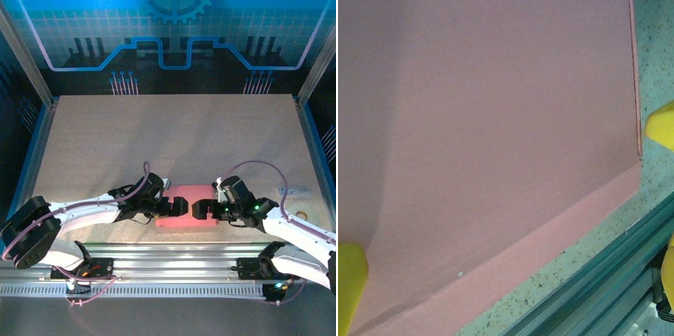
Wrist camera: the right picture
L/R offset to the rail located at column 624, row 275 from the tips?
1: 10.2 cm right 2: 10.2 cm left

1

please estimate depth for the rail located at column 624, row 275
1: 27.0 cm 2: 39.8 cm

1

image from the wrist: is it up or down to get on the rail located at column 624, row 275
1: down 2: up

1

